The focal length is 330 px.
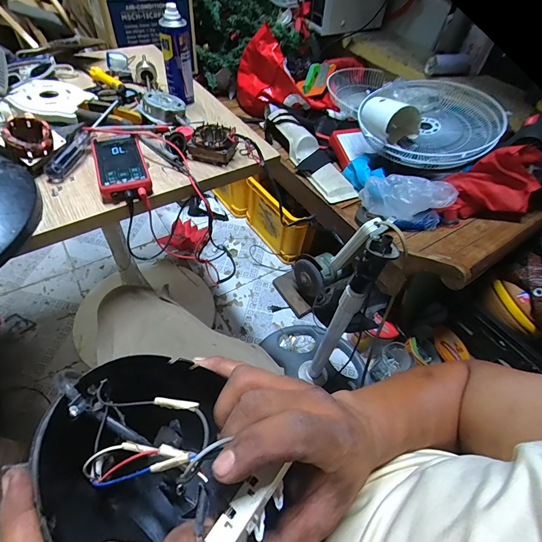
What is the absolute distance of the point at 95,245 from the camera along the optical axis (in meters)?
1.37

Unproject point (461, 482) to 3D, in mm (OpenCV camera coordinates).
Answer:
(128, 142, 221)

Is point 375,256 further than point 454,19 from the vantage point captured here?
No

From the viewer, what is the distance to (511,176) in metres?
0.88

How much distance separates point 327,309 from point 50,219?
1.942ft

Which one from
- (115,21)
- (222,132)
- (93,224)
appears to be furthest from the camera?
(115,21)

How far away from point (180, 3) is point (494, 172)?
1072 millimetres

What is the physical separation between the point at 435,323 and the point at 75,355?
1.22 m

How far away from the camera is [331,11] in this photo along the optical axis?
1357mm

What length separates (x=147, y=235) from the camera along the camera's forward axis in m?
1.47

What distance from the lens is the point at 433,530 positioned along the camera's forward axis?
19.9 centimetres

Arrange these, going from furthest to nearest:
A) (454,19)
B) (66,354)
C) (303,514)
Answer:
1. (454,19)
2. (66,354)
3. (303,514)

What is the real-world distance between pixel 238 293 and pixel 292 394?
1.09 m

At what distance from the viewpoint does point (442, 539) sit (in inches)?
7.57

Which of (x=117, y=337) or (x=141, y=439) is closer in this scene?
(x=141, y=439)

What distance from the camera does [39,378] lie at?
1056mm

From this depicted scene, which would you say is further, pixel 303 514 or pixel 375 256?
pixel 375 256

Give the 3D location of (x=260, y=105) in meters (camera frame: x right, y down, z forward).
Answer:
(-0.043, -0.654, 1.293)

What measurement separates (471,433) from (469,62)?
1.44m

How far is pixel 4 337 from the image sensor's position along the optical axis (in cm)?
111.7

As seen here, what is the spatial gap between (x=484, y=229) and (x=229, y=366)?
0.93 meters

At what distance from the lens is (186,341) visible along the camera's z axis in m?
0.51

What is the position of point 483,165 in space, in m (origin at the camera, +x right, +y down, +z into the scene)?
(0.616, -0.305, 0.949)
